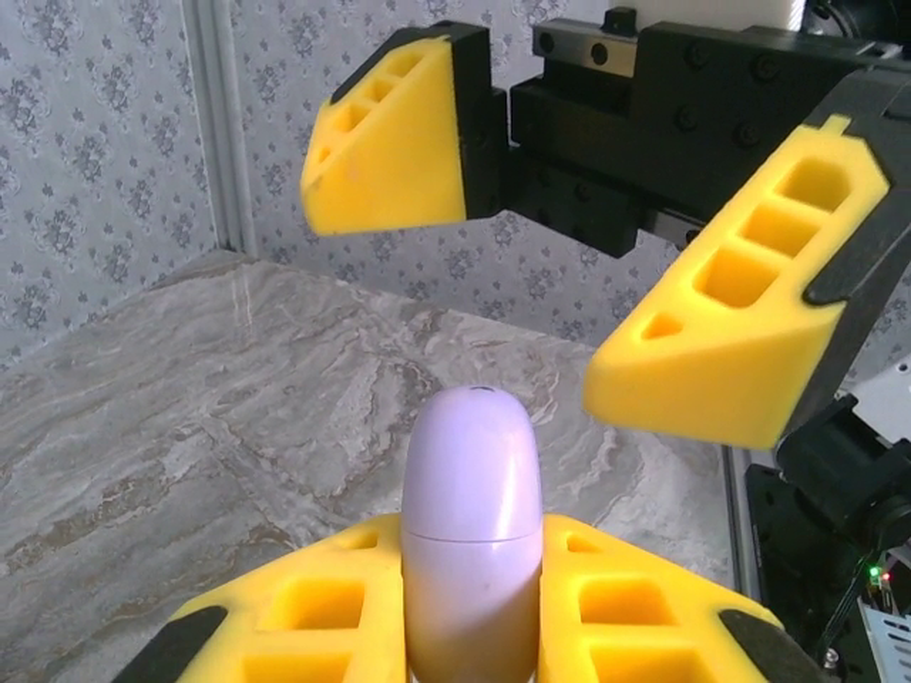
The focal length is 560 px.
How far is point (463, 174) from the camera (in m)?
0.185
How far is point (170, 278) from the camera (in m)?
0.747
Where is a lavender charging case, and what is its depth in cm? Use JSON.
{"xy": [470, 527], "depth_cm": 6.9}
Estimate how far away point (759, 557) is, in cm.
44.8
